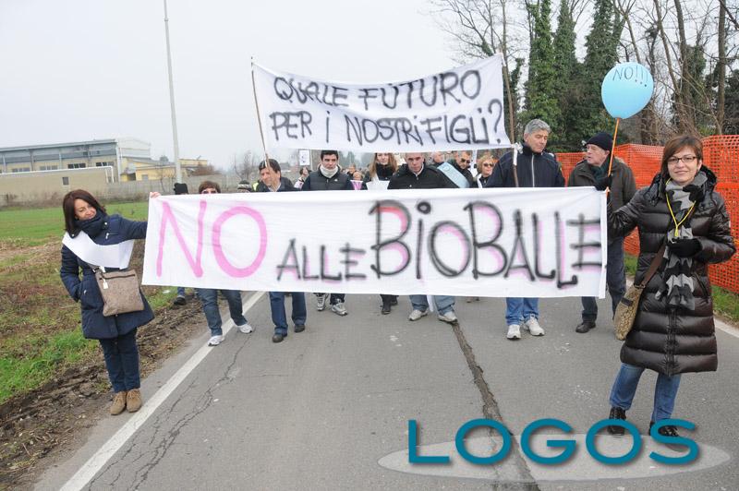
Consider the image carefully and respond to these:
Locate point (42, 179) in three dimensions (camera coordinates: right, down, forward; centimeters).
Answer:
(-4404, -891, 7069)

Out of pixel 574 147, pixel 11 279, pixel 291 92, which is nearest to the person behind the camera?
pixel 291 92

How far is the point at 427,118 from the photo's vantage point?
4.91 meters

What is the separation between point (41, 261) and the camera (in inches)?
517

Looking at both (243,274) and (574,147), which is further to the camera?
(574,147)

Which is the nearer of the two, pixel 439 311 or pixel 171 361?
pixel 171 361

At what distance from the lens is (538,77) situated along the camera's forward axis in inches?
1294

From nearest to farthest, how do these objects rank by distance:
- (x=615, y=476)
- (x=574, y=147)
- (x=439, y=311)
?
(x=615, y=476)
(x=439, y=311)
(x=574, y=147)

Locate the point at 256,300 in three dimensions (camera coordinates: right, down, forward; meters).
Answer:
(-1.76, 0.85, 8.14)

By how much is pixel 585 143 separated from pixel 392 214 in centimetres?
245

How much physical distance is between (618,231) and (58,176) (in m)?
80.1

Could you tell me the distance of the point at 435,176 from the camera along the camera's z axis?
6047mm

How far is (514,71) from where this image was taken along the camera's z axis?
37500 millimetres

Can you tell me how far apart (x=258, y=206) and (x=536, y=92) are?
32.0 meters

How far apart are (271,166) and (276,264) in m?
1.79

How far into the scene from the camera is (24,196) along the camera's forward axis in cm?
4994

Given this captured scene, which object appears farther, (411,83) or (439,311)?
(439,311)

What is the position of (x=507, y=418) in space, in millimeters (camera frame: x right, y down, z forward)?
(985, 1236, 3740)

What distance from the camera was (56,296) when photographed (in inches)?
356

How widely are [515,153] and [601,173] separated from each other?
3.22ft

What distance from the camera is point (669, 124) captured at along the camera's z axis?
58.0 ft

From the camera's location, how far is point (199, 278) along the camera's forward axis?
4.48 m

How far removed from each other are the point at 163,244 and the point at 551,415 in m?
3.39
